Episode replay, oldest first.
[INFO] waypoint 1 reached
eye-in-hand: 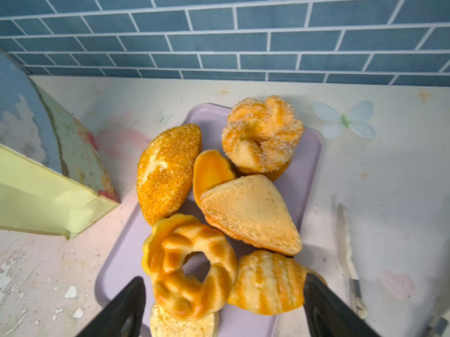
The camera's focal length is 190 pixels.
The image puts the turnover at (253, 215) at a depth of 0.264 metres.
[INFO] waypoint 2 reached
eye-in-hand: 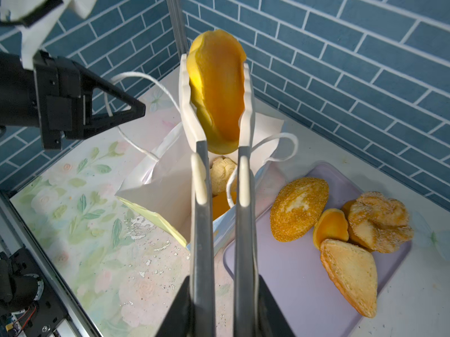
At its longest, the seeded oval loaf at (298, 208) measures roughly 0.157 metres.
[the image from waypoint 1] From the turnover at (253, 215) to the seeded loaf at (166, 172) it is 0.142 metres.
